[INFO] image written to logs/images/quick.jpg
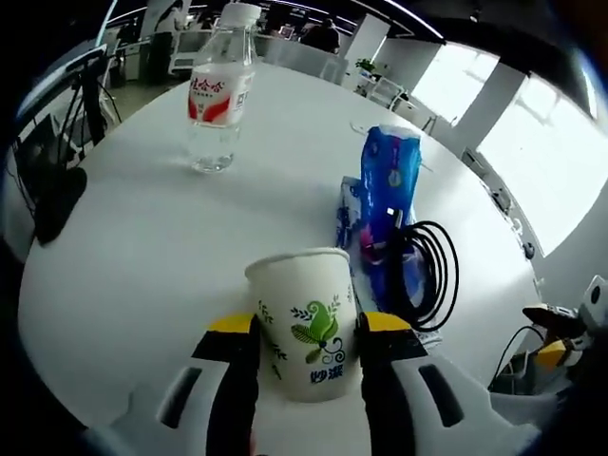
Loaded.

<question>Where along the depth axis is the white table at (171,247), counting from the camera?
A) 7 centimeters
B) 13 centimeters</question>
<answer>B) 13 centimeters</answer>
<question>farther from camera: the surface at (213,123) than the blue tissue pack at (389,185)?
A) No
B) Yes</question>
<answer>A) No</answer>
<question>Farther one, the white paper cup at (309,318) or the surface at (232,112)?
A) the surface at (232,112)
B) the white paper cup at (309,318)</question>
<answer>A) the surface at (232,112)</answer>
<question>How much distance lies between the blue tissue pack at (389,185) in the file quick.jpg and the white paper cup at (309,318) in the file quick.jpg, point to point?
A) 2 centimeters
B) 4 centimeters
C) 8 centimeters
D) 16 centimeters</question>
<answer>D) 16 centimeters</answer>
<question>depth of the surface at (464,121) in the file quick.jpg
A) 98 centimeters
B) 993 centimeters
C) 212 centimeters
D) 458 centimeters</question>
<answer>C) 212 centimeters</answer>
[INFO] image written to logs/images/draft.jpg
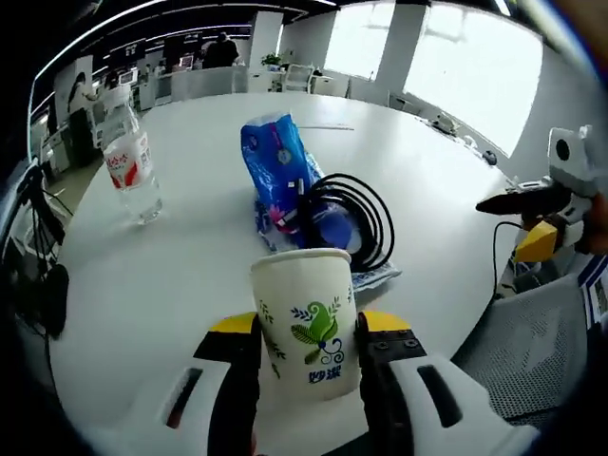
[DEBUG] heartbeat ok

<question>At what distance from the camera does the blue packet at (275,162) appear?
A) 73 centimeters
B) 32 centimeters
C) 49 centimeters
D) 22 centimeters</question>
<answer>D) 22 centimeters</answer>
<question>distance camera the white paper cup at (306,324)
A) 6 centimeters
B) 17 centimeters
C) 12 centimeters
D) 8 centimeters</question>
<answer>D) 8 centimeters</answer>
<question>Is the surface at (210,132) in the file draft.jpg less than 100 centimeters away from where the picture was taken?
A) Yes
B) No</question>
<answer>A) Yes</answer>
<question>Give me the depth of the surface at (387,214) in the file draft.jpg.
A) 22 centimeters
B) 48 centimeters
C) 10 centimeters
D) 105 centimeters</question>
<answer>A) 22 centimeters</answer>
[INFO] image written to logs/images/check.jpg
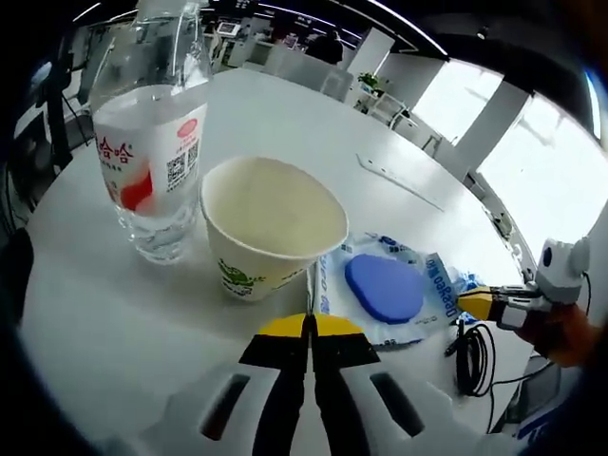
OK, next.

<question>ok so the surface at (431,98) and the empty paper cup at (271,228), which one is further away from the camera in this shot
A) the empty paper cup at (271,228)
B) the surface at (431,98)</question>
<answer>B) the surface at (431,98)</answer>
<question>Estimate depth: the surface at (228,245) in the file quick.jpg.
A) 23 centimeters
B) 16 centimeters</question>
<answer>B) 16 centimeters</answer>
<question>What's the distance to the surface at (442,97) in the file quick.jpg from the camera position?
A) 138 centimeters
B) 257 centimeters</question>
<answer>B) 257 centimeters</answer>
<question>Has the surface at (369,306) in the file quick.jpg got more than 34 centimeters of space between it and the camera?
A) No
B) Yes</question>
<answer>A) No</answer>
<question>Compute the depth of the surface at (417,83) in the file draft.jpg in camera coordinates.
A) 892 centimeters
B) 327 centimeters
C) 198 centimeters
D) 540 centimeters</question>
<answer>C) 198 centimeters</answer>
